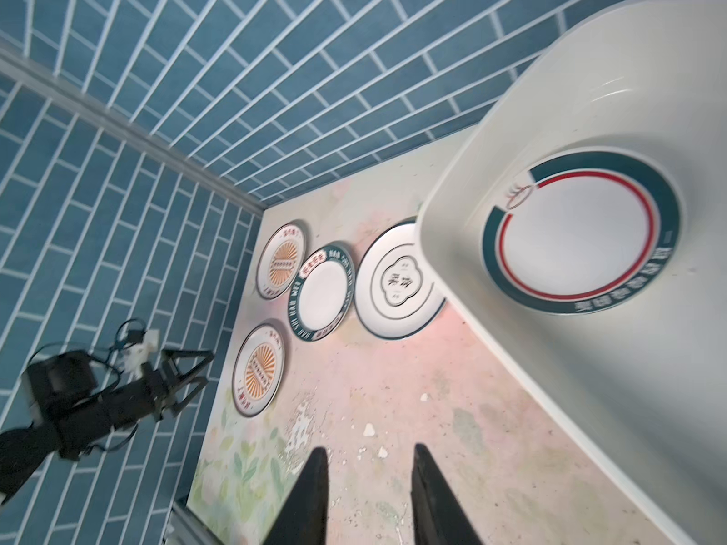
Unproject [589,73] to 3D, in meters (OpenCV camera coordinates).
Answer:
(0.243, -0.200, 0.337)

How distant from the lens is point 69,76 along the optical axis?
0.576 metres

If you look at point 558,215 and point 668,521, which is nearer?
point 668,521

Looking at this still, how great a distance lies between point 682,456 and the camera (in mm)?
245

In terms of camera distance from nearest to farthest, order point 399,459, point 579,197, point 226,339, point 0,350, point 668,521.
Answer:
point 668,521
point 579,197
point 399,459
point 0,350
point 226,339

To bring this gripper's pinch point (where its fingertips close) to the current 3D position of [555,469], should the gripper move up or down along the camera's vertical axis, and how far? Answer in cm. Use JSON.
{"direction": "down", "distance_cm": 12.8}

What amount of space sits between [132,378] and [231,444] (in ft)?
0.876

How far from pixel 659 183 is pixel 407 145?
39.8cm

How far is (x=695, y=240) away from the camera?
0.934 ft

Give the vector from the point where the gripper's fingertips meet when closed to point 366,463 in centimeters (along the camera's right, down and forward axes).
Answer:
(0.4, 19.9, 33.1)

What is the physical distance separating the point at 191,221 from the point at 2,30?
0.399 meters

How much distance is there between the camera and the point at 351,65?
0.470 m

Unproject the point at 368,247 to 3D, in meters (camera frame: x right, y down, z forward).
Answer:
(0.009, -0.040, 0.539)

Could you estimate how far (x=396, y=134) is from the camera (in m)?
0.586

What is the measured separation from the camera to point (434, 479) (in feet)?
0.247

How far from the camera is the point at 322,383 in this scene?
52.5cm

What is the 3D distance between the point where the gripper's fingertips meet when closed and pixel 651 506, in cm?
22.0

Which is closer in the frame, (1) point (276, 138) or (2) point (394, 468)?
(2) point (394, 468)

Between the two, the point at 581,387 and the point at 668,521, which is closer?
the point at 668,521

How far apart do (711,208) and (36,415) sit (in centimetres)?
76.1

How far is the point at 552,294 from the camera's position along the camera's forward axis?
33.1cm

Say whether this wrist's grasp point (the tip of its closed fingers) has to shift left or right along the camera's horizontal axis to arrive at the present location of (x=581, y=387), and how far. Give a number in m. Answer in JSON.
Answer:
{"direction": "right", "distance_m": 0.211}

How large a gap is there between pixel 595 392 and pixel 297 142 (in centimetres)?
61.6

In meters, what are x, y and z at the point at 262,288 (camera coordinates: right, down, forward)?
(-0.239, 0.036, 0.723)

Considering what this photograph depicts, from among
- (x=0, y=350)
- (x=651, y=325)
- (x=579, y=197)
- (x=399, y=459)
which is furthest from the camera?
(x=0, y=350)

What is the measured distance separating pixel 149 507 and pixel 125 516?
4.5cm

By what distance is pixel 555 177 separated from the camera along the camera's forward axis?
0.361 m
